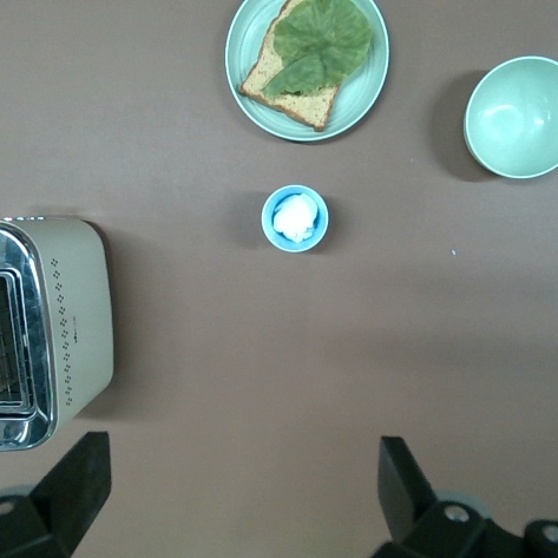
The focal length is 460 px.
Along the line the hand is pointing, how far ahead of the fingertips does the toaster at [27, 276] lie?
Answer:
301mm
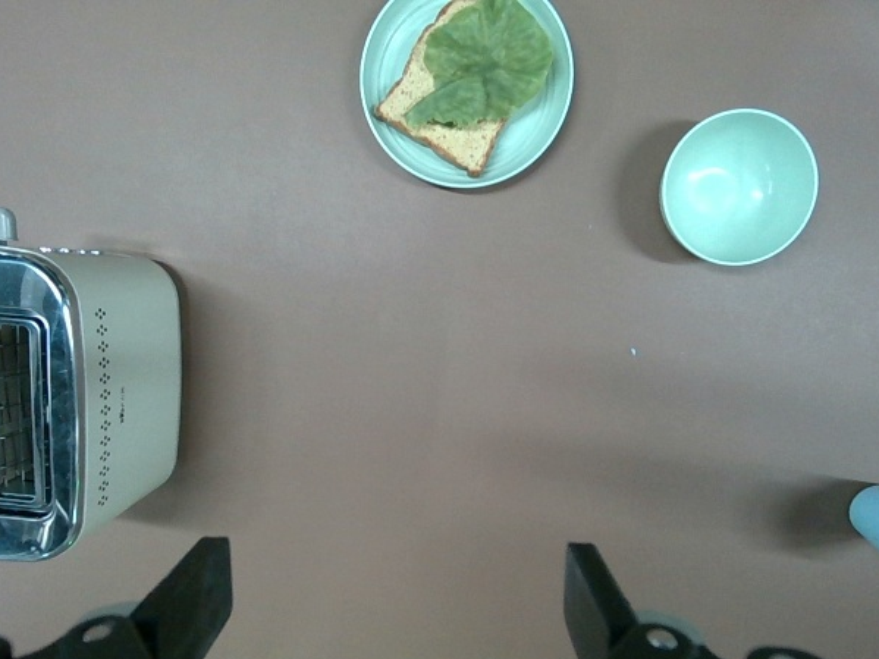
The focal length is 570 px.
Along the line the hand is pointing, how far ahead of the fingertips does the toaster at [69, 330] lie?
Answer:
265mm
